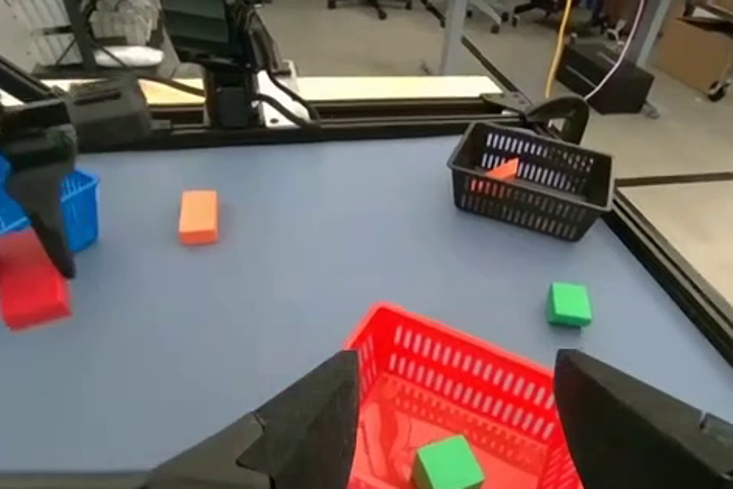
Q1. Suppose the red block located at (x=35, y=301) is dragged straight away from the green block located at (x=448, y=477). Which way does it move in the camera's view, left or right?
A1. Left.

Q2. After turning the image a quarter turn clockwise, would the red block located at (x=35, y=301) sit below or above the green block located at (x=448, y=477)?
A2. Above.

